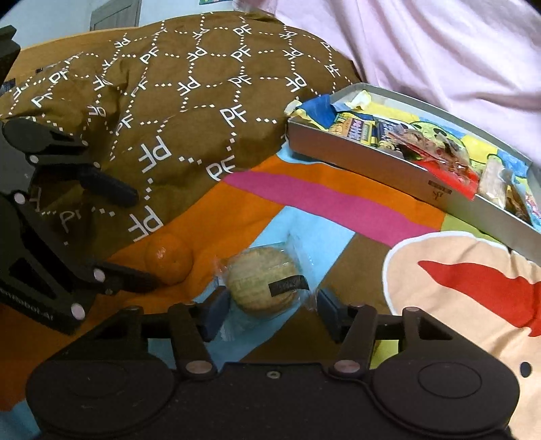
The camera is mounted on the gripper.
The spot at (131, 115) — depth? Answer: Around 25.5 centimeters.
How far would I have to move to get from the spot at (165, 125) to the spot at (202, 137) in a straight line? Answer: Approximately 4.2 centimeters.
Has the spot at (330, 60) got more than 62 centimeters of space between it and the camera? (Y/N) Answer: N
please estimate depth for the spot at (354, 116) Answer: Roughly 31.3 centimeters.
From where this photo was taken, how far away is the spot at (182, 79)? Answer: Somewhere near 28.2 centimeters.
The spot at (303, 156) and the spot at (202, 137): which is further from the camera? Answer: The spot at (303, 156) is further away.
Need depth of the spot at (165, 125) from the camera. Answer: 22.3 centimeters from the camera.
